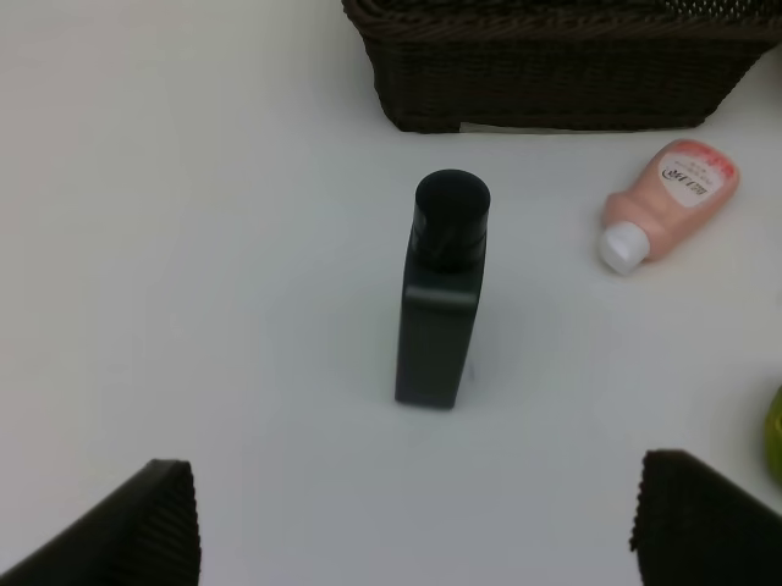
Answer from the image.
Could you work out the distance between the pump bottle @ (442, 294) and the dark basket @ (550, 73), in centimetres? It comes to 23.4 centimetres.
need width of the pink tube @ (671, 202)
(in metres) It's about 0.049 metres across.
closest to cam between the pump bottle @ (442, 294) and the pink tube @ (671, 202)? The pump bottle is the nearer one.
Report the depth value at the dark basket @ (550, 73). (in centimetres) It's 48.3 centimetres away.
